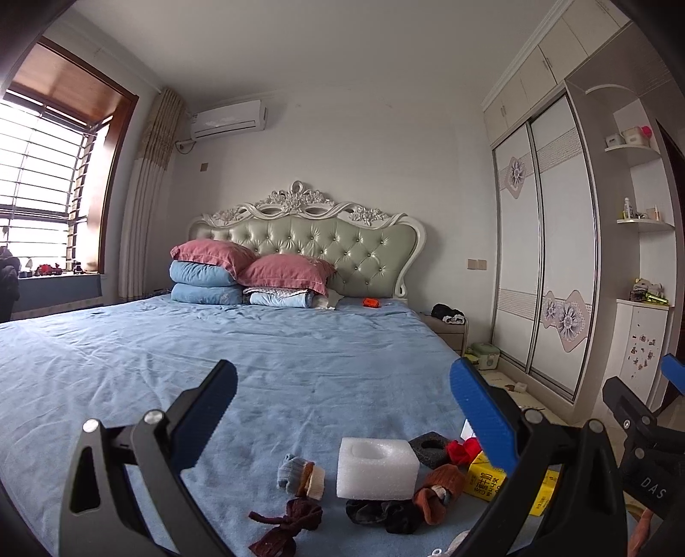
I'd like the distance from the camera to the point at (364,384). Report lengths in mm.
The camera is 589 mm from the point at (364,384).
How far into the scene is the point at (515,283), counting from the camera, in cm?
The camera is 181.8 cm from the point at (515,283).
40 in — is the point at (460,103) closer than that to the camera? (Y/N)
N
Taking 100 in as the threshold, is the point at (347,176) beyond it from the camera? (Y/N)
N
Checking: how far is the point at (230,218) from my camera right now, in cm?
That's 214.3 cm.
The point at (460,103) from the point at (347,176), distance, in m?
It's about 1.481 m.
